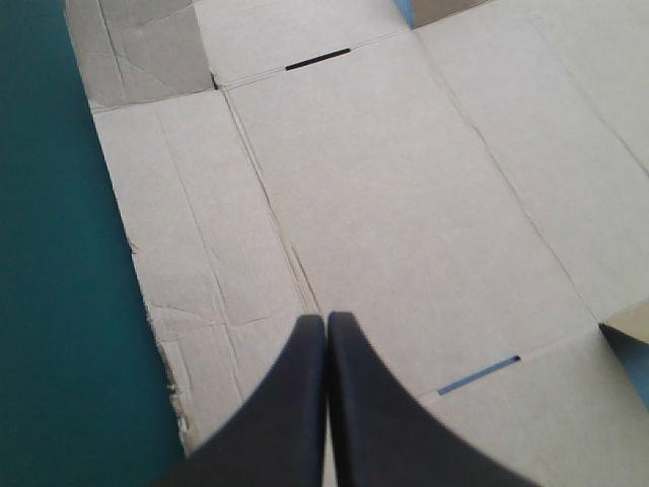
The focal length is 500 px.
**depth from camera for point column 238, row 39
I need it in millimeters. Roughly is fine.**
434 mm

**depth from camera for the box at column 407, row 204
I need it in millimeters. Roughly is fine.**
377 mm

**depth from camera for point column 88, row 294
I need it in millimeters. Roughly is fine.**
346 mm

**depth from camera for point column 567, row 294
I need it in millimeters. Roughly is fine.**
350 mm

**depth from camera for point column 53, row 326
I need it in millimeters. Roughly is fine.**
338 mm

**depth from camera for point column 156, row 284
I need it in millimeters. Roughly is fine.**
349 mm

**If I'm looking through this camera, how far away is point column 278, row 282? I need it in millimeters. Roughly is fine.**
351 mm

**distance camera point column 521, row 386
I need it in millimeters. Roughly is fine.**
326 mm

